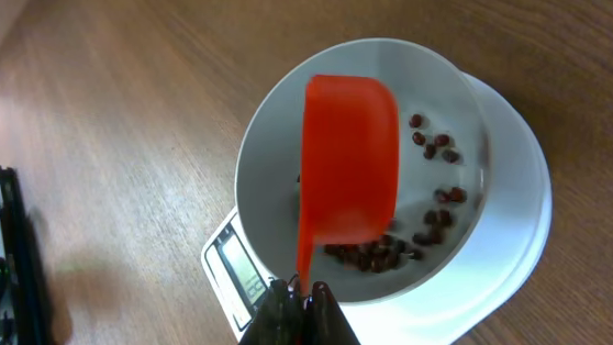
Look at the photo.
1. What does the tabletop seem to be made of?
Wood, or a wood-look surface
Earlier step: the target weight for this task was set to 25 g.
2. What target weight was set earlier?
The target weight was set to 25 g.
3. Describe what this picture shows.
A gripper holds an orange-red scoop over a white bowl with small dark brown pieces in it, which sits on a white digital scale on a brown table.
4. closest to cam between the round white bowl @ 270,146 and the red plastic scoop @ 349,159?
the red plastic scoop
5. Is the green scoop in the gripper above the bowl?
Yes, but it's orange-red, not green.
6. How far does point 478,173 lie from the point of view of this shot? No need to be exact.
16 cm
